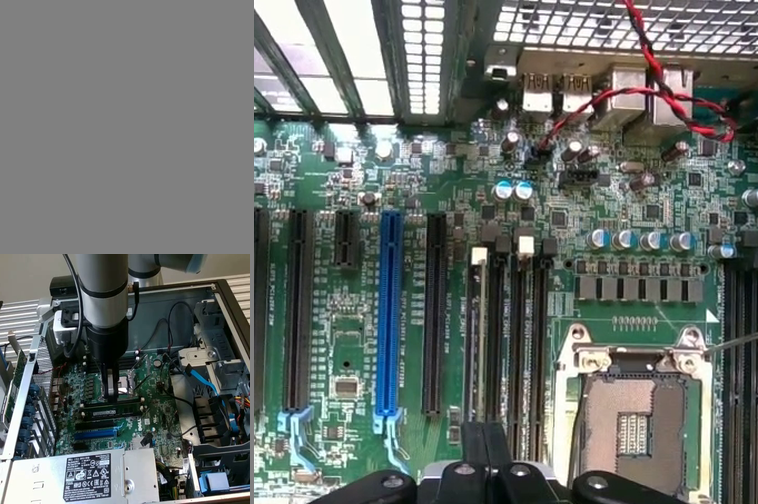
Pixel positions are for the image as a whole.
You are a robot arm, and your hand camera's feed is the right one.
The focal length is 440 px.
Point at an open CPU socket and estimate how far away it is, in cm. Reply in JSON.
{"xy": [637, 416], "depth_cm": 20.7}
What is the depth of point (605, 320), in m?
0.207
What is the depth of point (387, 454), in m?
0.200
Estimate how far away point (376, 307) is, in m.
0.203
